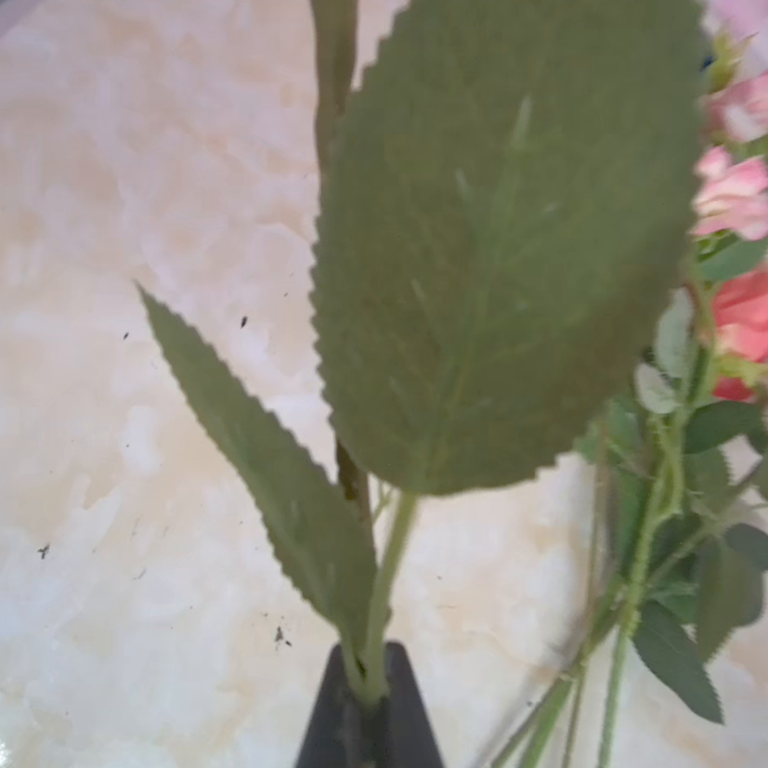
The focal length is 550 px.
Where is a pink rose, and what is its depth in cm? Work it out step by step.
Location: (735, 207)
Edge pixels: (744, 238), (751, 158)
Size in pixels = √((751 − 744)² + (238 − 158)²) = 80 px
Actual size ≈ 3.4 cm
Depth = focal length × actual size ÷ size in pixels = 550 × 3.4 ÷ 80 = 23.4 cm
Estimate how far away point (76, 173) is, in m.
0.227
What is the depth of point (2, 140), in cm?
22.0
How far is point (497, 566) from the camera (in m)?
0.260
